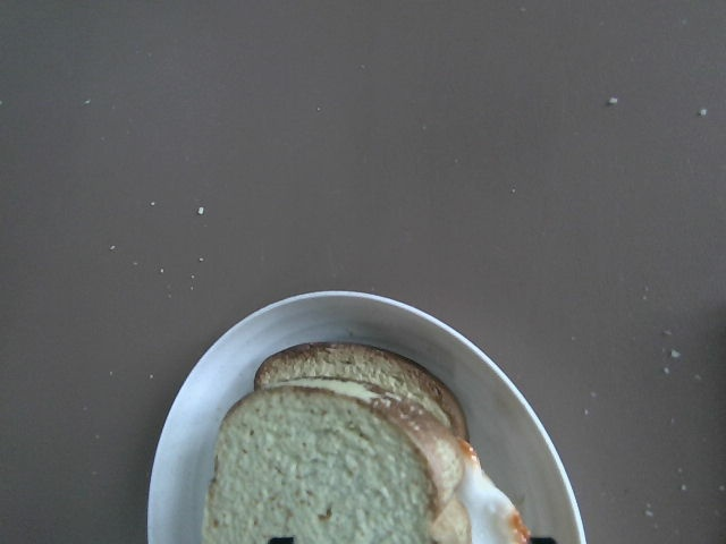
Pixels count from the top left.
When point <234, 59> and point <700, 525> are compared by distance to the camera, the closer is point <700, 525>.
The range from the camera to point <64, 287> is 0.352 meters.
Point <145, 290> lies at roughly 0.318 meters from the camera.
The camera's distance to point <410, 519> comes out to 0.169 meters.
The picture puts point <428, 357> at a depth of 0.220 meters.
In this image, the depth of point <346, 244> is roughly 0.261 meters.
